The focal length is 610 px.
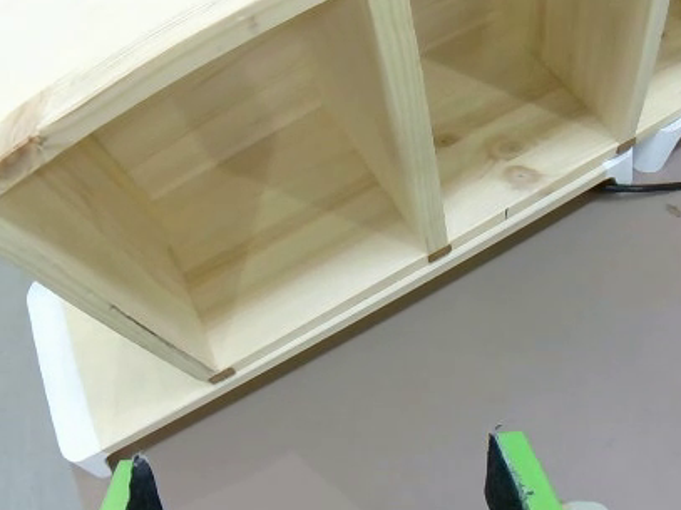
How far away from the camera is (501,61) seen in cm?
51.6

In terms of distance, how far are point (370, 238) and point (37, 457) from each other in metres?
1.129

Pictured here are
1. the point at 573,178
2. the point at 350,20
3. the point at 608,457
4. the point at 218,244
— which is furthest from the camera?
the point at 218,244

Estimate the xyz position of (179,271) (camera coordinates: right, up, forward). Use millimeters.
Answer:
(-134, -13, 495)

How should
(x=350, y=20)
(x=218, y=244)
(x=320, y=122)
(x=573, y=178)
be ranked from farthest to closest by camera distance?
(x=320, y=122) > (x=218, y=244) > (x=573, y=178) > (x=350, y=20)

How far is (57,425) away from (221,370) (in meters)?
0.183

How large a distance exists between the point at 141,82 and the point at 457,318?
344 millimetres

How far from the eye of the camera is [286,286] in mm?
469

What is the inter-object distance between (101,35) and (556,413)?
407mm

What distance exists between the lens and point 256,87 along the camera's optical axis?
1.613 feet

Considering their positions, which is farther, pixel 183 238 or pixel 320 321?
pixel 183 238

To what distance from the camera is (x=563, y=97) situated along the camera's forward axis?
1.595 feet

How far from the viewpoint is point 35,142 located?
22.7 centimetres

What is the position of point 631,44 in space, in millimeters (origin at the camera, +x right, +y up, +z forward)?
(200, 148, 370)

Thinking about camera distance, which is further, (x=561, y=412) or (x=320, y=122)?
(x=320, y=122)

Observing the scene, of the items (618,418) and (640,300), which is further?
(640,300)

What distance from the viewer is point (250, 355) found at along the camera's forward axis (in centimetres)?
45.5

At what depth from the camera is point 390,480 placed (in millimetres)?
454

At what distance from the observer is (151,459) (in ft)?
1.660

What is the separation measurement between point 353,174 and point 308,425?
211 mm

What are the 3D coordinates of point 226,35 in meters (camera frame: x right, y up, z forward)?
(-0.046, 0.088, 0.230)

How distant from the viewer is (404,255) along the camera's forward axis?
45.8 centimetres

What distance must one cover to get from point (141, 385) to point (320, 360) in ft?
0.514
